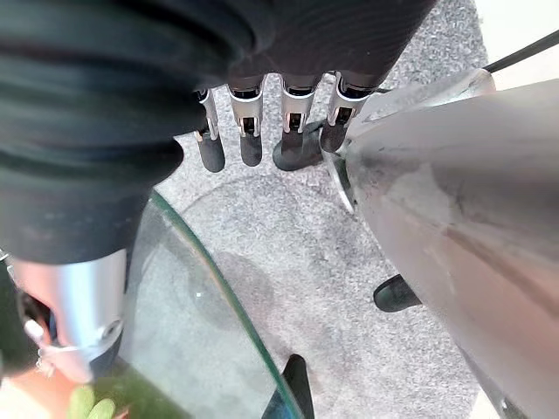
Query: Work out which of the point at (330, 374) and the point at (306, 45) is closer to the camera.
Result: the point at (306, 45)
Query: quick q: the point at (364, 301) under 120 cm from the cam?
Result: yes
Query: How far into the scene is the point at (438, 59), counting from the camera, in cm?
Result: around 48.9 cm
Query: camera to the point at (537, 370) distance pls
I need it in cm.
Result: around 6.4 cm
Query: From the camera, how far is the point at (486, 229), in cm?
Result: around 7.4 cm
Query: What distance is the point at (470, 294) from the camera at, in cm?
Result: around 8.3 cm
